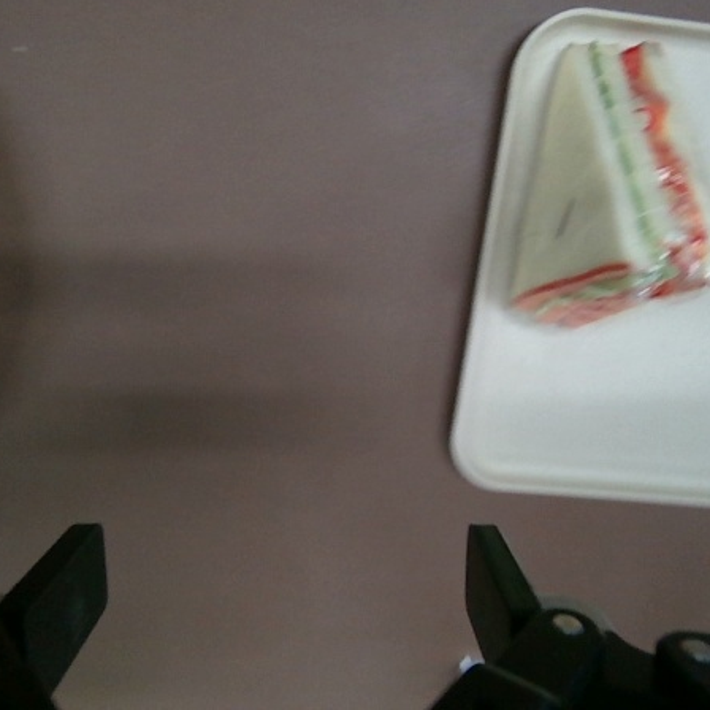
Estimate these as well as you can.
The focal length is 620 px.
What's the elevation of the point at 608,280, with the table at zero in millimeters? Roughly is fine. 91 mm
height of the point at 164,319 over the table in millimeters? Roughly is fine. 0 mm
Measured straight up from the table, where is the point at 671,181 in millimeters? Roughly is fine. 76 mm
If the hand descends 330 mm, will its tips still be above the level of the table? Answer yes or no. no
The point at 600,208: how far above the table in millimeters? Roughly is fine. 75 mm
